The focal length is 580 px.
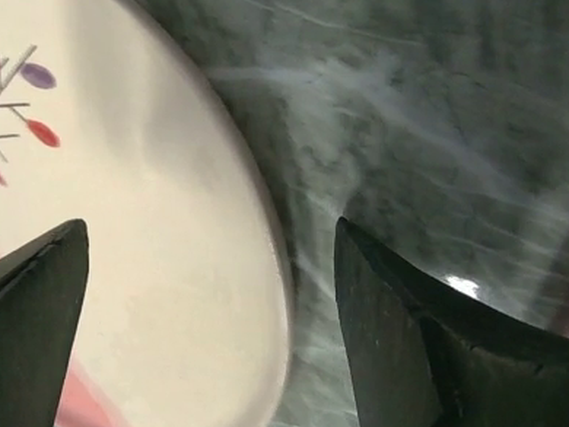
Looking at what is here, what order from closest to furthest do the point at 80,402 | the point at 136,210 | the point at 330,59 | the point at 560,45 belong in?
the point at 560,45 < the point at 330,59 < the point at 136,210 < the point at 80,402

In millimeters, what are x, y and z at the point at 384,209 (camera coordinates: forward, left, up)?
(146, -25, 1)

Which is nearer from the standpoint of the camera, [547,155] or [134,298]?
[547,155]

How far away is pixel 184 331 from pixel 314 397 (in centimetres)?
4.8

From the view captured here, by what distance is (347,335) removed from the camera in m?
0.135

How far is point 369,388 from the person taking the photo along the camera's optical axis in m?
0.114

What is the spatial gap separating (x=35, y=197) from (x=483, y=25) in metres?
0.163

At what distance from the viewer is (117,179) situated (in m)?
0.181

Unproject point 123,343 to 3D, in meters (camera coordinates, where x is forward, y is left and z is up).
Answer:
(0.220, 0.062, -0.050)

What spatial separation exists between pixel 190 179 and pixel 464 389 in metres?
0.111

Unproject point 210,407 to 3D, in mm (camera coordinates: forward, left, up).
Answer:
(210, 27, -69)

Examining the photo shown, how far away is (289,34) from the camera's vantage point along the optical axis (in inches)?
5.38

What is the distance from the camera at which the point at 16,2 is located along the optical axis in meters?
0.160

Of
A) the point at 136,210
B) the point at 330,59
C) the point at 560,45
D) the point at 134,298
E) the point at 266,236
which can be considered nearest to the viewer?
the point at 560,45

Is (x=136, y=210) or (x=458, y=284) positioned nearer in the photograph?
(x=458, y=284)

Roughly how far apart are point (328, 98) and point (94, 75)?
0.235 ft

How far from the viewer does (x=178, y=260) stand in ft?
0.600

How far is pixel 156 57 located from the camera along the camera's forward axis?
146mm

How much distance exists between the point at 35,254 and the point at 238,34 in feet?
0.239

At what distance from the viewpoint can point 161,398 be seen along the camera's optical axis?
0.223m

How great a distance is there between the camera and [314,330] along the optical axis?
6.93 inches

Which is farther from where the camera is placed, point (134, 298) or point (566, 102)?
point (134, 298)
